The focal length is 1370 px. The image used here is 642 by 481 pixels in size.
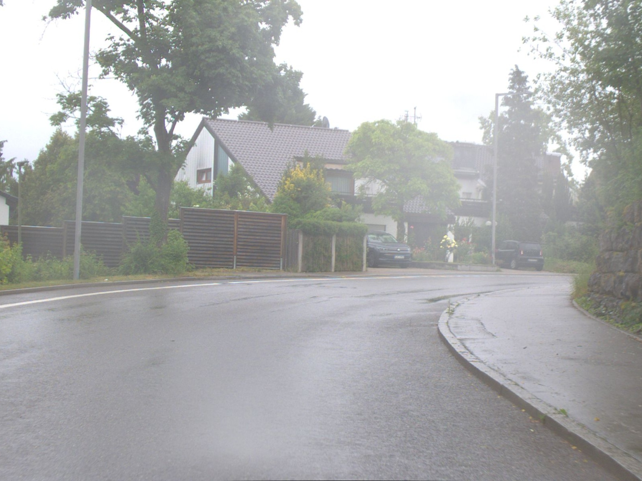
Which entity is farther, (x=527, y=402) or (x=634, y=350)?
(x=634, y=350)

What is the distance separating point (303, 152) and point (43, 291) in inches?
1655

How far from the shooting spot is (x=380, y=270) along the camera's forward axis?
172 feet

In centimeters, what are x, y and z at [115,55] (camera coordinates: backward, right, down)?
(-4140, -618, -552)

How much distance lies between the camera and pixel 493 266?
206ft

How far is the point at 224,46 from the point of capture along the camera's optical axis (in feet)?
129

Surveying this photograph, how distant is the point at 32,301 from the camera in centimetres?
2605

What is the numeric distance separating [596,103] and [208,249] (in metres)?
18.5

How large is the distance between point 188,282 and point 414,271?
66.4ft

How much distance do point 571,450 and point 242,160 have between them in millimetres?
61376

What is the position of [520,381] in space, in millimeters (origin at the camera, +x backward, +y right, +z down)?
(-12608, 1833, 1290)

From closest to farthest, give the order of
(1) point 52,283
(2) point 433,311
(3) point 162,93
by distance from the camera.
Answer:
1. (2) point 433,311
2. (1) point 52,283
3. (3) point 162,93

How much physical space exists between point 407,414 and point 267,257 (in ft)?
125

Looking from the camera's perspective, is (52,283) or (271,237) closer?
(52,283)

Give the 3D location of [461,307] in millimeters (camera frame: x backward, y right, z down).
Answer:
(-23894, 2446, 1152)

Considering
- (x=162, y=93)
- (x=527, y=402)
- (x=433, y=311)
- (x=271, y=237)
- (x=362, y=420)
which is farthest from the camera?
(x=271, y=237)

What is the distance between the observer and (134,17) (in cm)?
3913

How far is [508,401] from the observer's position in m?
11.8

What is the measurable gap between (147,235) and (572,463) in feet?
126

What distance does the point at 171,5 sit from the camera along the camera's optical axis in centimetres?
3999

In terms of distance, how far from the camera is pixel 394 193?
68956mm

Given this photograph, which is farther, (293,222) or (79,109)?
(293,222)

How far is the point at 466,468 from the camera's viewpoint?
8.67m
